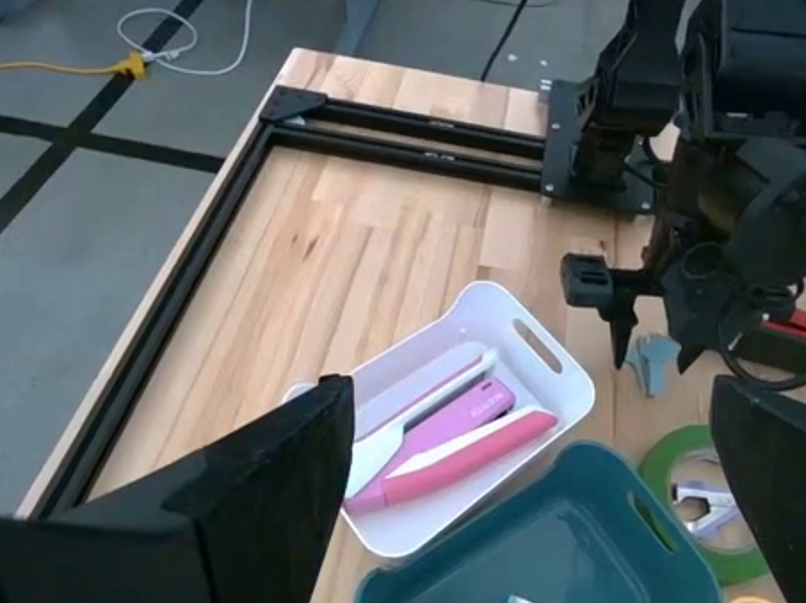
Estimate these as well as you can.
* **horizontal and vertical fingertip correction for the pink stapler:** 5.8cm left / 19.2cm down.
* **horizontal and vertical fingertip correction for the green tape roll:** 17.6cm right / 27.3cm down.
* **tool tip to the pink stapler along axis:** 27.0cm.
